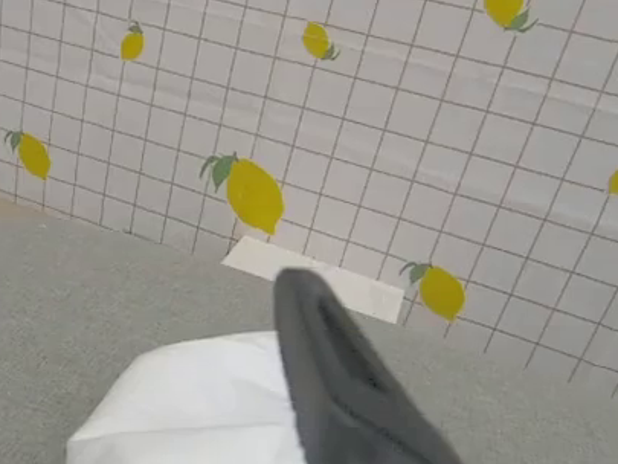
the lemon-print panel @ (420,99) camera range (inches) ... 37.2
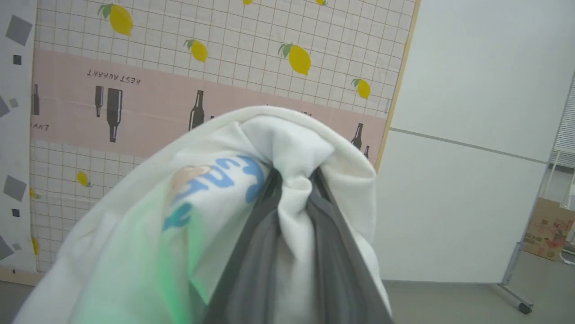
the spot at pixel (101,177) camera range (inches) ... 31.7
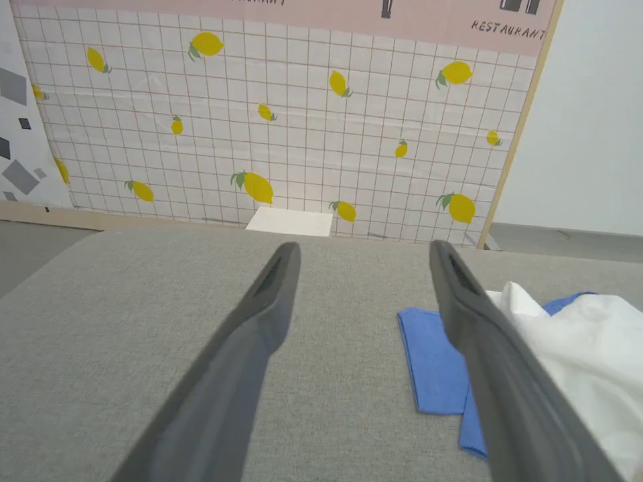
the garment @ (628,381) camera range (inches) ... 7.6
